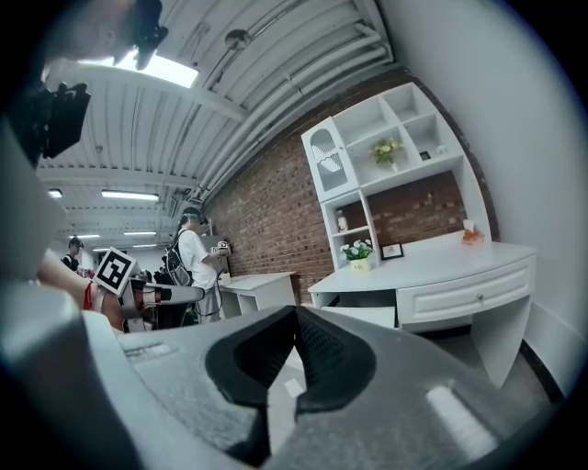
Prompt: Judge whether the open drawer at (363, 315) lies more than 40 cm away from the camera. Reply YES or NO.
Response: YES.

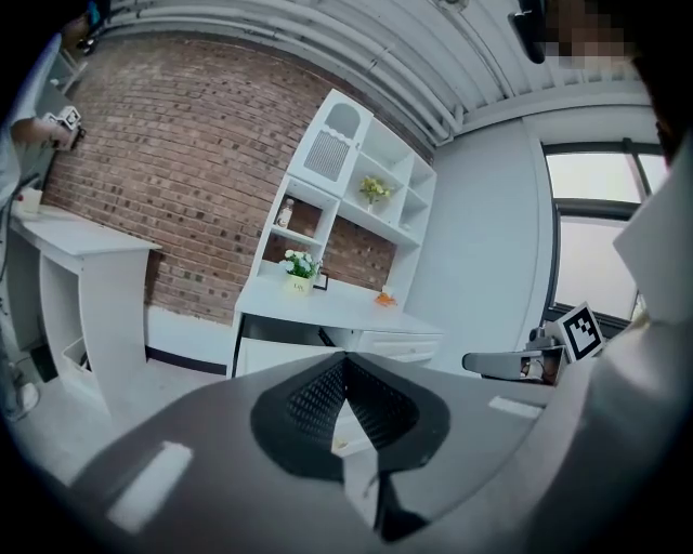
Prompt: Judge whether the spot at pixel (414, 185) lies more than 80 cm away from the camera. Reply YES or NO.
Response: YES.

